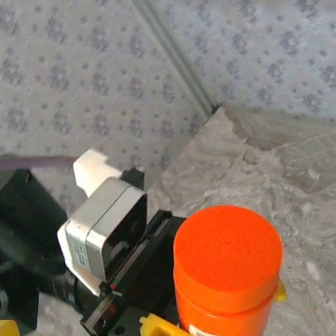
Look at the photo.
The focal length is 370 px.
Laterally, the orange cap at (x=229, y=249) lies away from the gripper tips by 2.1 cm to the right.
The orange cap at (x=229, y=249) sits 16.4 cm from the camera.
